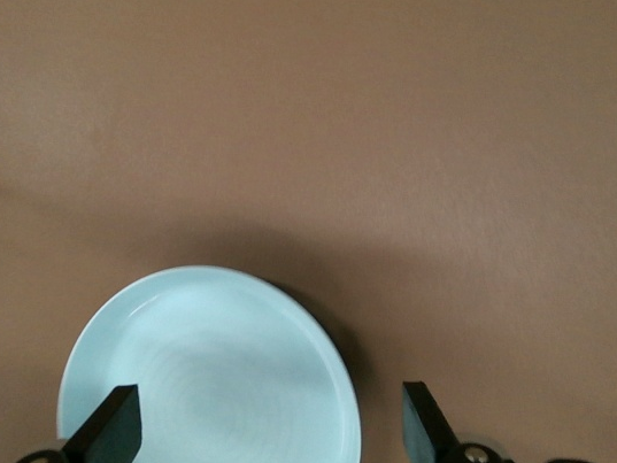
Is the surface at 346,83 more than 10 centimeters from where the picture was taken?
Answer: yes
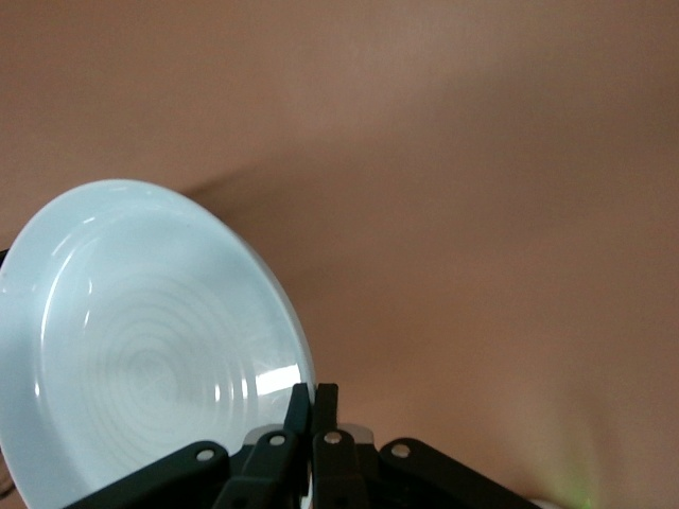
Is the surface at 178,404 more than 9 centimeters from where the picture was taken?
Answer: yes
